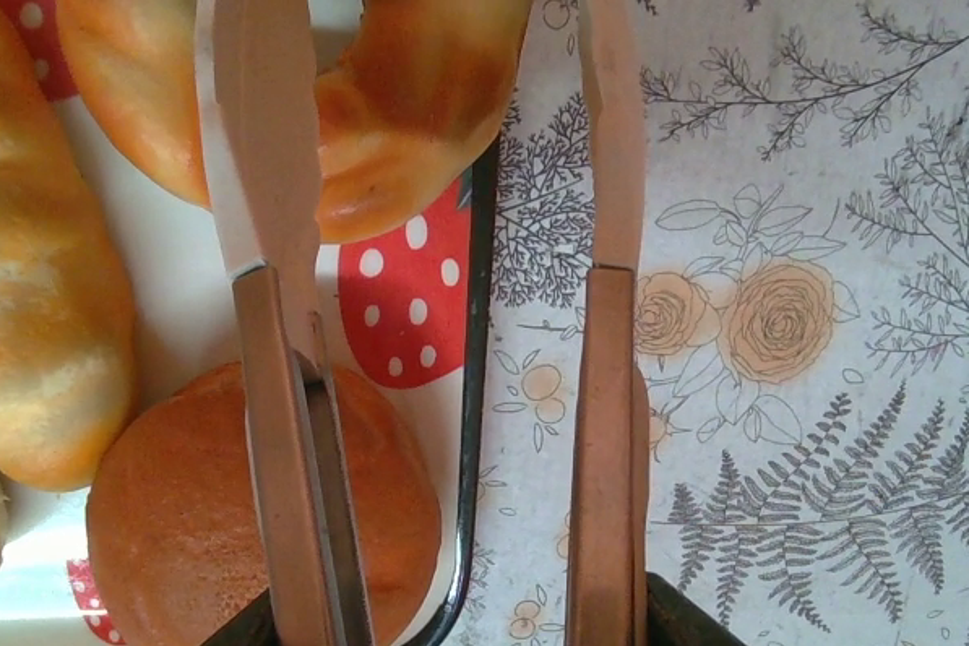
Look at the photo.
Quick one, camera's view: which side of the curved orange pastry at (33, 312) is farther from the gripper, left or right? left
Would the curved orange pastry be cut away before the middle if you cropped the photo bit by bit from its right side? no
